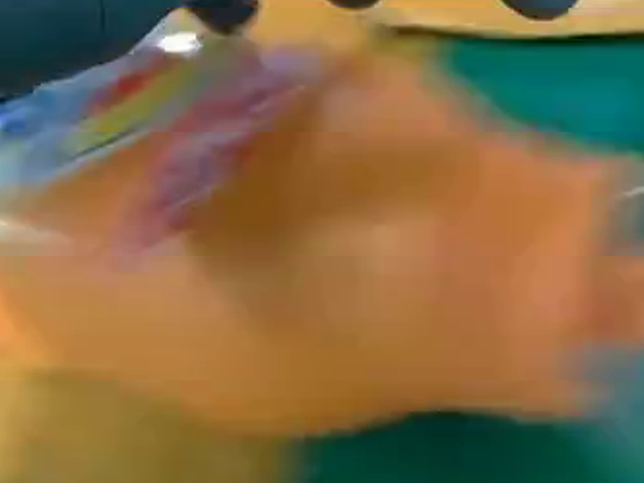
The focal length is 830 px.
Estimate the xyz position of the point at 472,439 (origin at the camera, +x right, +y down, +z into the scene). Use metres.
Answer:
(0.032, 0.042, 0.180)

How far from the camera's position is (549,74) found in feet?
0.801

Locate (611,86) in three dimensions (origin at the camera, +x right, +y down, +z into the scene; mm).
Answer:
(85, -45, 237)

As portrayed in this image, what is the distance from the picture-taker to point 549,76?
0.799 ft

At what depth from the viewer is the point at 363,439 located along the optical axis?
0.185 meters

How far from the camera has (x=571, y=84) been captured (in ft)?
0.790

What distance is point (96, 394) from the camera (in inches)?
7.79

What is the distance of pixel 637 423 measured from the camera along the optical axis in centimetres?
17.4

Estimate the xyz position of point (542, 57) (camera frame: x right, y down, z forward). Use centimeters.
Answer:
(6.7, -5.6, 24.8)

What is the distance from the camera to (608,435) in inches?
6.83

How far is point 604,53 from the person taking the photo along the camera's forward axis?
243mm

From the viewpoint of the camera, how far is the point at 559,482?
169 millimetres
